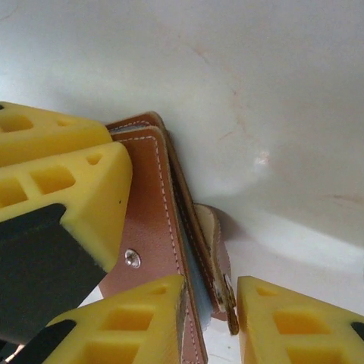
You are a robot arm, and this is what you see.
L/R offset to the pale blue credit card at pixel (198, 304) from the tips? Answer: For the fingers to line up with the pale blue credit card at pixel (198, 304), the hand should shift 0.6 centimeters left.
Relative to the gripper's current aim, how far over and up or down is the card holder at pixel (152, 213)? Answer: To aim the arm at the card holder at pixel (152, 213), jog it 2.3 centimeters left and 1.0 centimeters up.
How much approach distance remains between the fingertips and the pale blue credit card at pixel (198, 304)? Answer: Only counting the approach direction, the pale blue credit card at pixel (198, 304) is forward of the fingertip plane by 1.9 centimeters.
